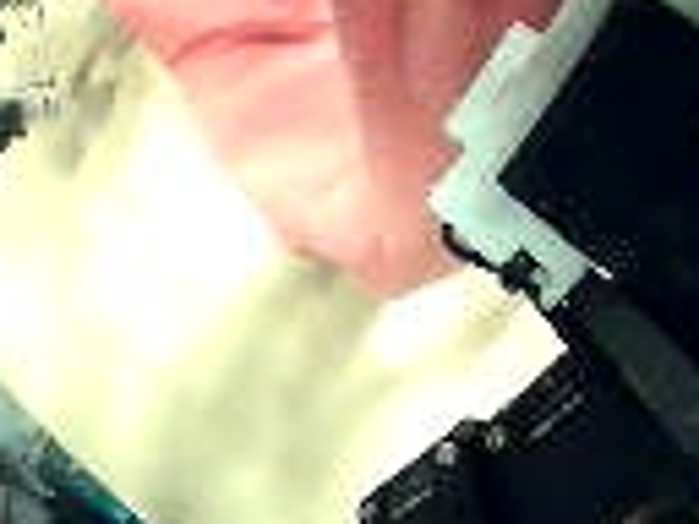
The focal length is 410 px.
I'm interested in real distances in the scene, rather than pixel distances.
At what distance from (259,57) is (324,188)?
0.106 metres

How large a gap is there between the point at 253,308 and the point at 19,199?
267 mm

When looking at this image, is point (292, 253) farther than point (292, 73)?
Yes

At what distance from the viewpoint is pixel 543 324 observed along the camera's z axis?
11.35 inches

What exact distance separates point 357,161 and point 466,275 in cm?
11.2

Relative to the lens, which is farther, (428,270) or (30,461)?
(30,461)

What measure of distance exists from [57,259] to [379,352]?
0.300 meters

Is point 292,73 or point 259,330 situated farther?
point 259,330

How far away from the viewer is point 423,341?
0.299 m

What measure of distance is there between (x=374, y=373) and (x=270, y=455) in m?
0.115

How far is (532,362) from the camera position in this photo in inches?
11.48

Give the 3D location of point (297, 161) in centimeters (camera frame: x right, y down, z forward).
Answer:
(-3.6, -7.0, 27.8)

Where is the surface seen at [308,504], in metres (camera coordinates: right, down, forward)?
(-0.032, 0.209, 0.325)

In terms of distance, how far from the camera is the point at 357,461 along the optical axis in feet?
1.034

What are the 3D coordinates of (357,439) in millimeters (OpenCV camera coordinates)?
(8, 140, 313)

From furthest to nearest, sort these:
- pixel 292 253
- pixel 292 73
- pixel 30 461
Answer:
pixel 30 461, pixel 292 253, pixel 292 73

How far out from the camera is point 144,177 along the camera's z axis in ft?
1.014

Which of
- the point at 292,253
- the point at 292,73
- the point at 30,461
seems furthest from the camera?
the point at 30,461

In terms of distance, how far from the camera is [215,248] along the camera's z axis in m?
0.309

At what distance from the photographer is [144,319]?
1.059 feet

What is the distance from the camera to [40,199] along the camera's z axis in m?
0.323

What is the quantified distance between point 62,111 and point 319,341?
31.0 centimetres

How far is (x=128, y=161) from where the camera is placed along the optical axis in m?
0.309
